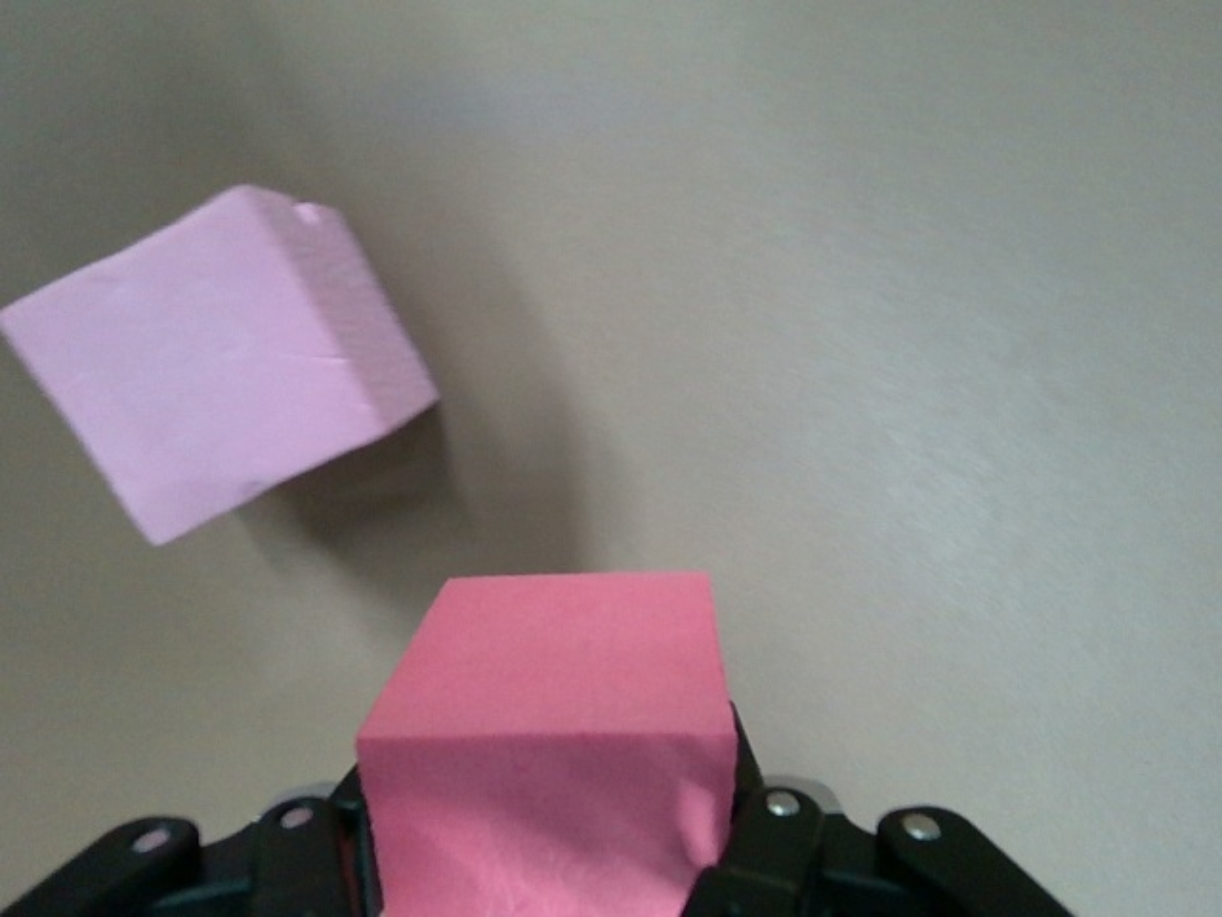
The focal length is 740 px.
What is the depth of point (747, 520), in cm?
22.8
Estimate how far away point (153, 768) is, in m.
0.253
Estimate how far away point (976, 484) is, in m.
0.224
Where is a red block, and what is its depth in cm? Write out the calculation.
Location: (545, 744)
Edge pixels: (358, 745), (736, 745)
Size in the image = 736 - 358 = 378 px
Actual size ≈ 5.7 cm
Depth = focal length · actual size / size in the image = 740 · 5.7 / 378 = 11.2 cm
